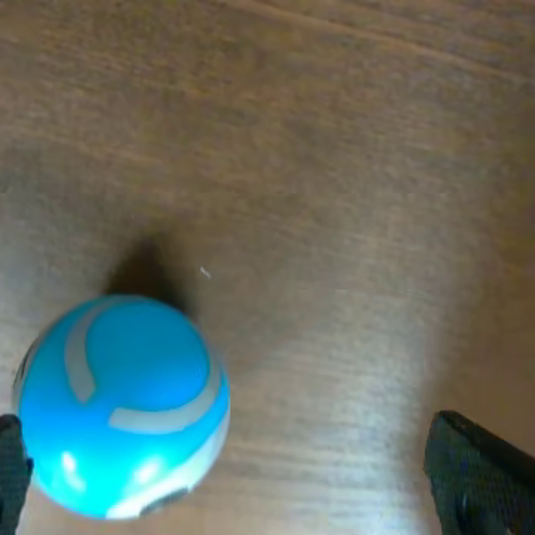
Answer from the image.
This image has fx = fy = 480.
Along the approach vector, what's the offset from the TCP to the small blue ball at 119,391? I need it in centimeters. That'd be 1.8 cm.
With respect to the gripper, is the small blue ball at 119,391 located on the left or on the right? From what I can see, left.
